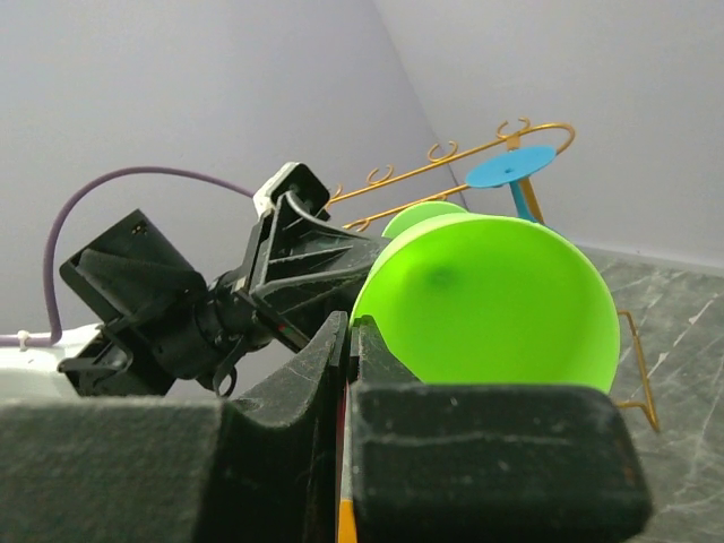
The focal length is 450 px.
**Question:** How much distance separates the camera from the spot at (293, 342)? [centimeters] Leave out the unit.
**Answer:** 26.9

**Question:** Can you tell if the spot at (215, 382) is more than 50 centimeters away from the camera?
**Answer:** No

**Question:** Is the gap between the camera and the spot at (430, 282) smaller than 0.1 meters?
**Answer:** No

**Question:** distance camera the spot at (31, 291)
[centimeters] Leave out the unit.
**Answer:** 66.0

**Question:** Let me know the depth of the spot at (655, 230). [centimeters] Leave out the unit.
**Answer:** 68.3

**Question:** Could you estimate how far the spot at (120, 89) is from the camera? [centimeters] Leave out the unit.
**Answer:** 66.8

